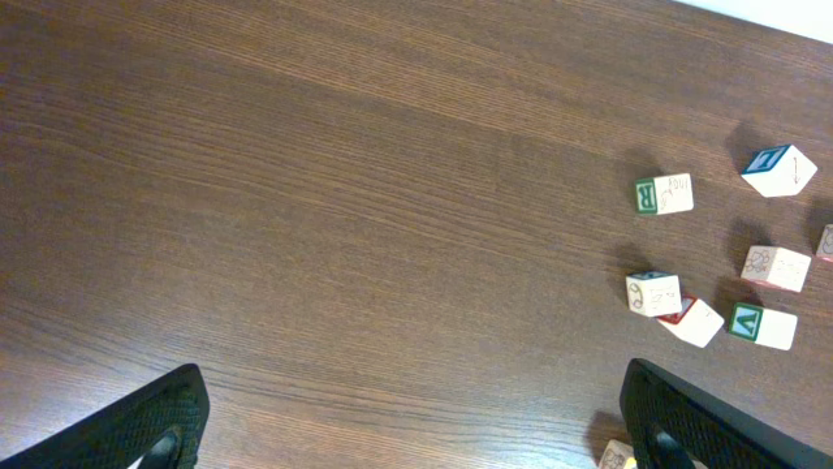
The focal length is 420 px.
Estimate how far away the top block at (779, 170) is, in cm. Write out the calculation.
Physical size ≈ 4.6 cm
Opposite edges: (758, 152), (801, 190)
Apparent size = √((801 - 758)² + (190 - 152)²) = 57 px
Distance from the camera = focal length · physical size / apparent size = 420 · 4.6 / 57 = 33.9 cm
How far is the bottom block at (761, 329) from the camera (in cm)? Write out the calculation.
Physical size ≈ 3.1 cm
Opposite edges: (758, 344), (767, 309)
Apparent size = √((767 - 758)² + (344 - 309)²) = 36 px
Distance from the camera = focal length · physical size / apparent size = 420 · 3.1 / 36 = 36.2 cm
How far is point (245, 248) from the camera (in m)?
0.353
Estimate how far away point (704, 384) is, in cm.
38.1
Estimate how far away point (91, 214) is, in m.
0.345
